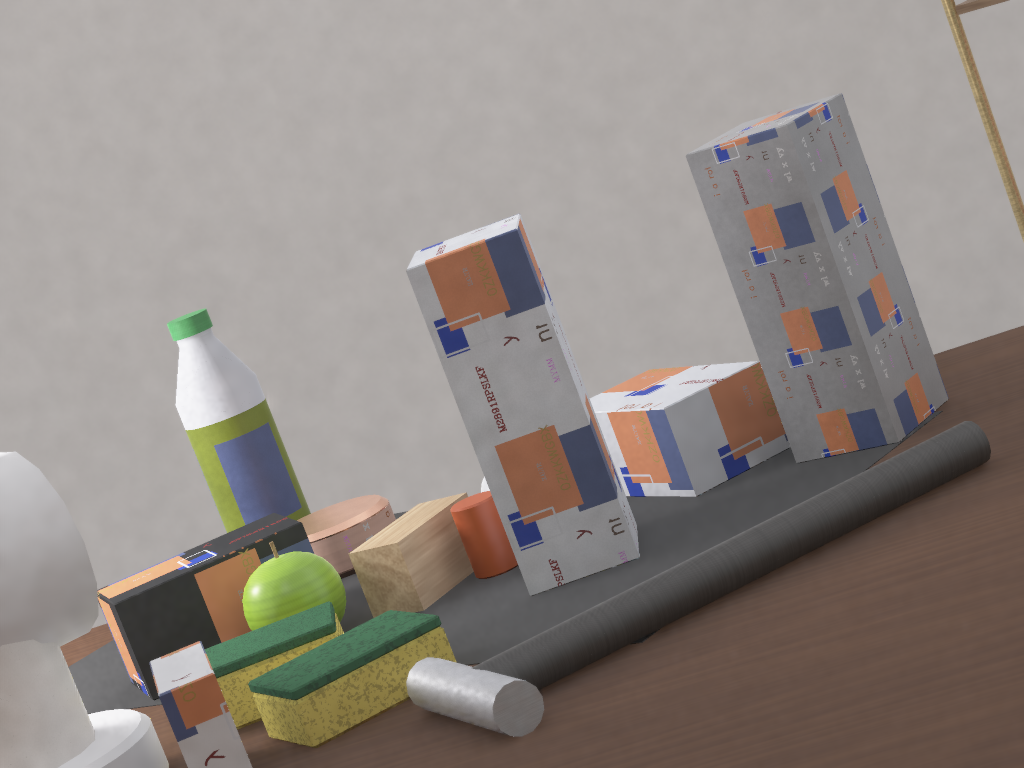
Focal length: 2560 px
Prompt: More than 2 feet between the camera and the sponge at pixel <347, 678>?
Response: yes

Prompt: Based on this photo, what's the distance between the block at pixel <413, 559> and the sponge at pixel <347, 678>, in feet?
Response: 0.7

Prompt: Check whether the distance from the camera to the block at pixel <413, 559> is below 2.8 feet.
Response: no

